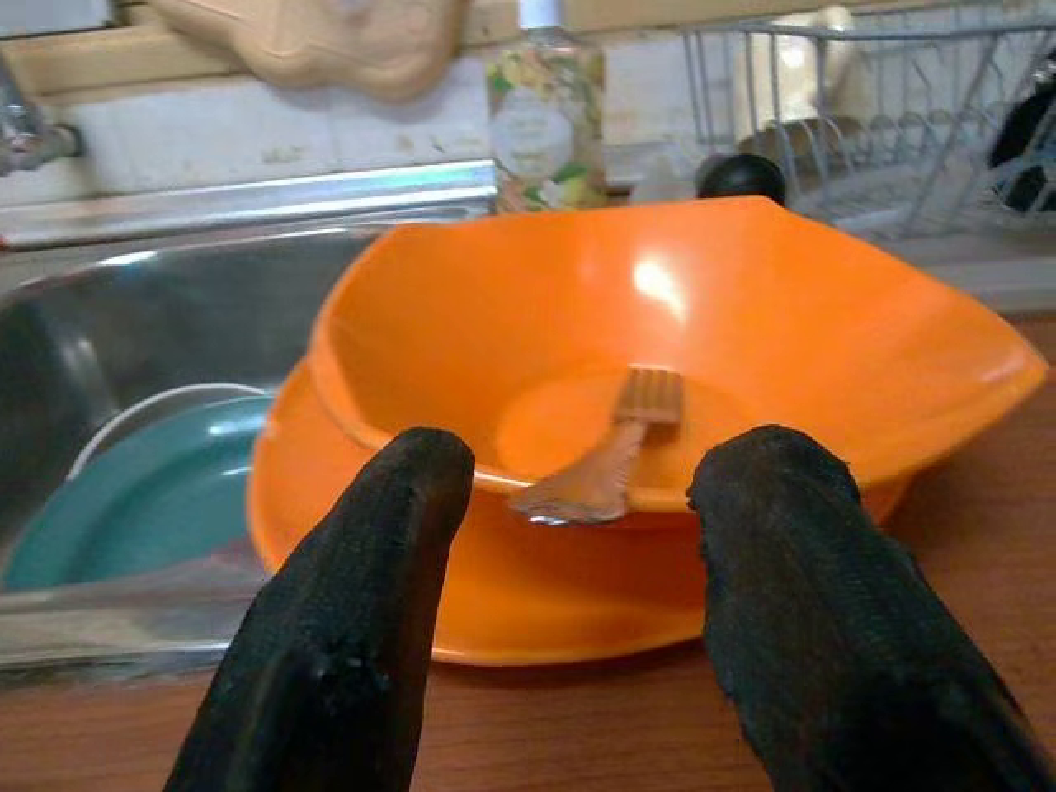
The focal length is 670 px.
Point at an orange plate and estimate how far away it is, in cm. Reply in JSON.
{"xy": [533, 593], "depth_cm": 17.7}
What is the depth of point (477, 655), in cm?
15.5
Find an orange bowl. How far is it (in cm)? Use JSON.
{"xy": [497, 330], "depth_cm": 26.3}
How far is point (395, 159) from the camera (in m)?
0.58
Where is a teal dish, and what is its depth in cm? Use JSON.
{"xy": [159, 502], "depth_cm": 41.9}
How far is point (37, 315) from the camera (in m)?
0.51
